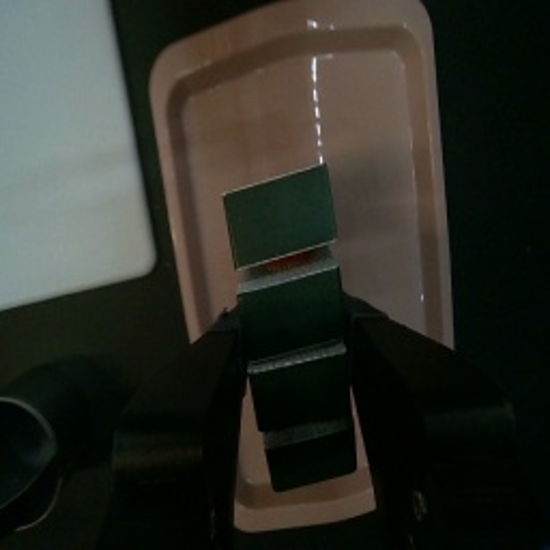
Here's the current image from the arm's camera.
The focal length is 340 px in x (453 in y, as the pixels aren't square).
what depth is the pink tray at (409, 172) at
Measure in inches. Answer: 7.8 in
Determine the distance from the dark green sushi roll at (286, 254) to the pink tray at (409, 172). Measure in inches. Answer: 4.8 in
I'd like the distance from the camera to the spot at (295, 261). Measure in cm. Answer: 11.6 cm
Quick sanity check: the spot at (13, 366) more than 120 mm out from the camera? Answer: yes
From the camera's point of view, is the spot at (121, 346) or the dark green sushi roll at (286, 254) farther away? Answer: the spot at (121, 346)
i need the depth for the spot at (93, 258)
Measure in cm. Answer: 19.4 cm
